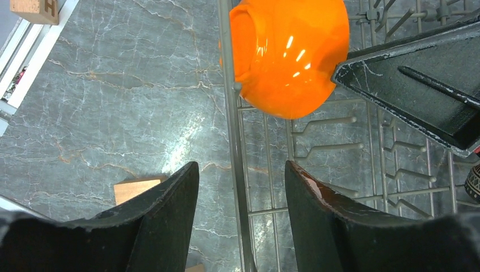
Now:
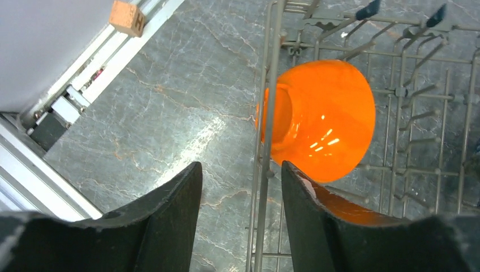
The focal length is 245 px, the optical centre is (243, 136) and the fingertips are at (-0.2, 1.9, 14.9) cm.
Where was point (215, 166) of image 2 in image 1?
[174, 145]
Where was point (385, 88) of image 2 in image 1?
[356, 13]
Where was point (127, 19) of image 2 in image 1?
[32, 3]
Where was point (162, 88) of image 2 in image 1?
[95, 74]
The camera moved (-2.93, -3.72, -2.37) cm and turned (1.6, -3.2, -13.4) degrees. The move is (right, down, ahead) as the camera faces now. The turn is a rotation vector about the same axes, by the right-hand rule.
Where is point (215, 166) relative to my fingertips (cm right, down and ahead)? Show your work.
Match in image 1: (174, 145)
Lens distortion: small
Corrected for the turn = (174, 145) rotated by (-1.6, 3.2, 13.4) degrees = (187, 137)
Disparity in y = 137 - 166 = -29 px
Pixels from centre = 137 - 136 = 1 px
Depth = (focal length × move down - pixels from centre × move ahead) / disparity = (245 × (-3.72) - 1 × (-2.37)) / (-29) = (-911.4 - (-2.37)) / (-29) = -909.03 / (-29) = 31.3 cm
Right of the camera = (x - centre x) × depth / focal length = (215 - 243) × 31.3 / 245 = -3.6 cm
Down from the camera = (y - centre y) × depth / focal length = (166 - 136) × 31.3 / 245 = 3.8 cm
From the fingertips = (right, down, depth) - fingertips = (-3.6, 3.8, 31.3) - (-0.2, 1.9, 14.9) = (-3.4, 1.9, 16.4) cm
Would closing now pinch that exact spot? no
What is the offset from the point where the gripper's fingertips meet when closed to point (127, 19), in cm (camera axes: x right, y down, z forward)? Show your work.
Match in image 1: (32, 3)
Lens distortion: small
Corrected for the turn = (32, 3) rotated by (-1.6, 3.2, 13.4) degrees = (91, -24)
Disparity in y = -24 - 19 = -43 px
Pixels from centre = -24 - 136 = -160 px
Depth = (focal length × move down - pixels from centre × move ahead) / disparity = (245 × (-3.72) - (-160) × (-2.37)) / (-43) = (-911.4 - 379.2) / (-43) = -1290.6 / (-43) = 30.0 cm
Right of the camera ≈ -14.4 cm
Down from the camera ≈ -14.5 cm
From the fingertips = (right, down, depth) - fingertips = (-14.4, -14.5, 30.0) - (-0.2, 1.9, 14.9) = (-14.2, -16.4, 15.1) cm
Would closing now pinch that exact spot? no
